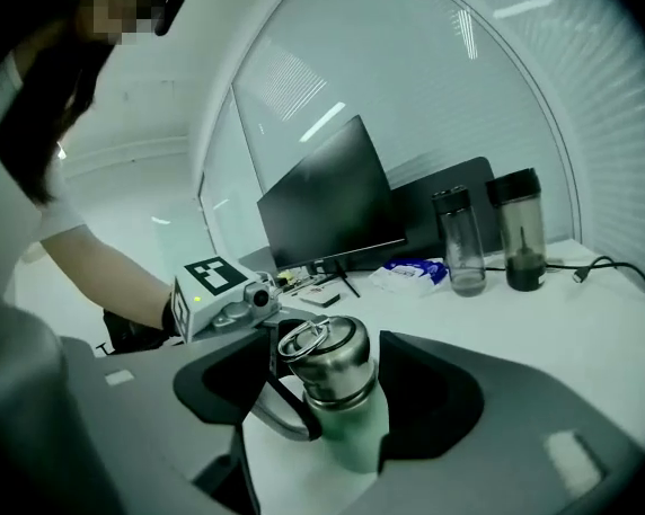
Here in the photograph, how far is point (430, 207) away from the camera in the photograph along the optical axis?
403 mm

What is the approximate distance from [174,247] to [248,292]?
2.926m

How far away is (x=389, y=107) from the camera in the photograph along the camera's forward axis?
407 mm

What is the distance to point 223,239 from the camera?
1963 mm

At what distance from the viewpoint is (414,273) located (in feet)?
1.273

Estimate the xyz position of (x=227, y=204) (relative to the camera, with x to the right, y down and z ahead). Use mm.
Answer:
(-969, -531, 1542)

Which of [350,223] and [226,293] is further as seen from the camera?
[350,223]

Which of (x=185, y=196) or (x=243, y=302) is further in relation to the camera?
(x=185, y=196)

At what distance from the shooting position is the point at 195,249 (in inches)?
91.34

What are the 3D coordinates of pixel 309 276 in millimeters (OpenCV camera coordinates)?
(-64, 95, 837)

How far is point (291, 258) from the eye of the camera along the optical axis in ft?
2.360

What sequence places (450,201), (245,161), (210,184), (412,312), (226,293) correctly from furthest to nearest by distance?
(210,184)
(245,161)
(412,312)
(450,201)
(226,293)

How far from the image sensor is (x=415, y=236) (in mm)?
458

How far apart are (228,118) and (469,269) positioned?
1.812 m

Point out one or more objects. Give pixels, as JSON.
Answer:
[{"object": "bottle", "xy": [358, 435]}]

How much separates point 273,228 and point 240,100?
1098 millimetres

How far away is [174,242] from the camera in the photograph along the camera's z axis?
2.106 m

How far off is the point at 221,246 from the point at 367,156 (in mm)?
2328
